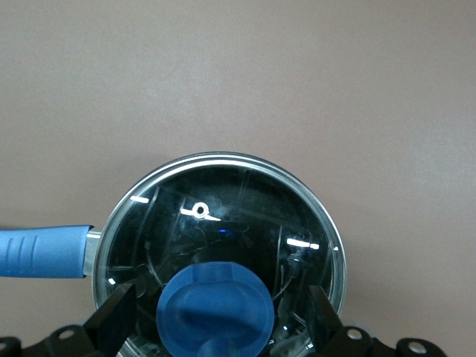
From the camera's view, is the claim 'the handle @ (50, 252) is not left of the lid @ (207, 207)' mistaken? Yes
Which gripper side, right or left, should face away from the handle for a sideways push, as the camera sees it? Right
